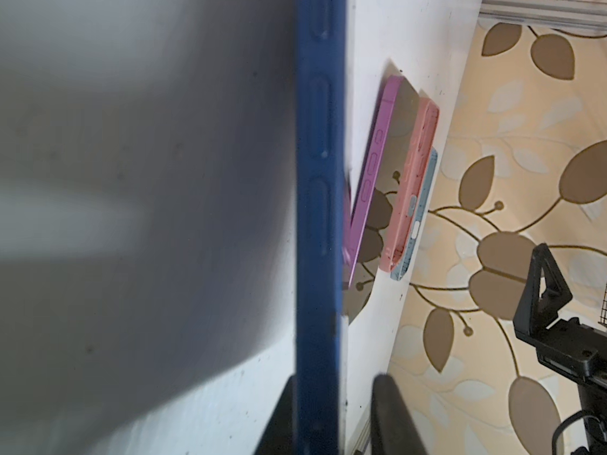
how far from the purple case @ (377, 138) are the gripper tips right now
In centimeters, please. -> 12.8 centimeters.
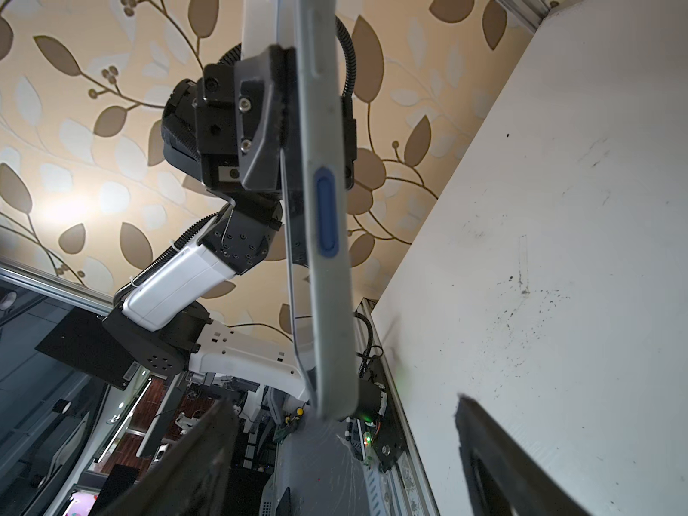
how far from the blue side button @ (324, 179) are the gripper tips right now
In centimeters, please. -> 7.1 centimeters.
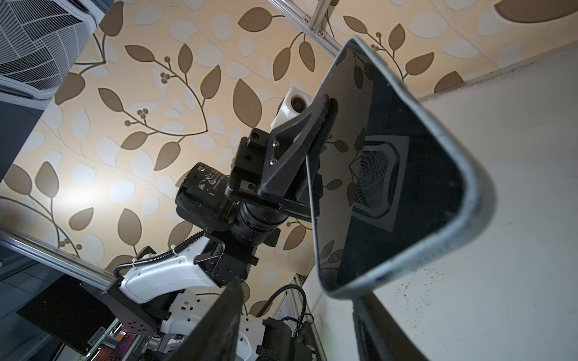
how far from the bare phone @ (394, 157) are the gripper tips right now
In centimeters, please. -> 7.1 centimeters.
